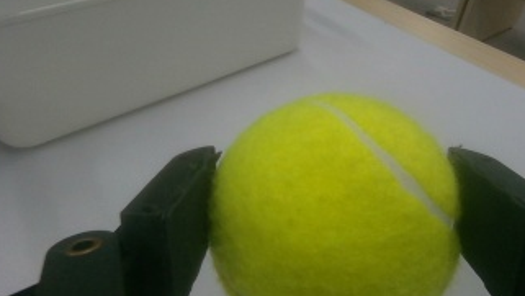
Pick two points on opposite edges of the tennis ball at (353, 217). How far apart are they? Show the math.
Physical span: about 4.8 cm
Opposite edges: (211, 217), (455, 217)
Apparent span = 455 - 211 = 244 px
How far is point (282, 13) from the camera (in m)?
0.322
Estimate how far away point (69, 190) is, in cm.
22.9
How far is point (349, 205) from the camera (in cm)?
6.3
